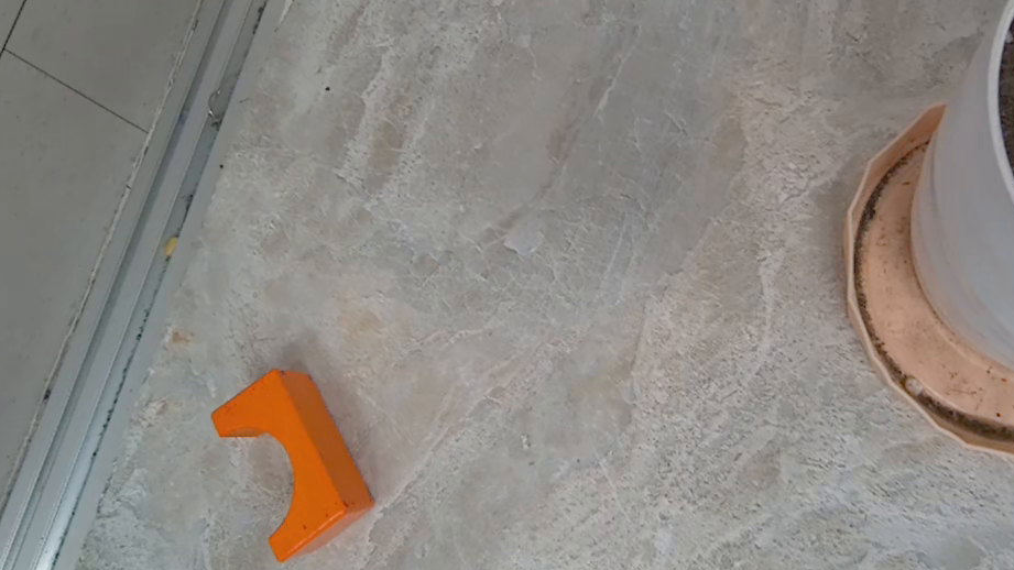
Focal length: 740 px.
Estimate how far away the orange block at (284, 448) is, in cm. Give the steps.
Actual size ≈ 6.0 cm
Endpoints: (252, 384), (329, 537)
Apparent size = sqrt((329 - 252)^2 + (537 - 384)^2) = 171 px
Distance from the camera = focal length * actual size / apparent size = 740 * 6.0 / 171 = 26.0 cm
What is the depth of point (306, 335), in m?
0.313
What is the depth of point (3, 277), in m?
0.324
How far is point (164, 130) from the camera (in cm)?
37.8
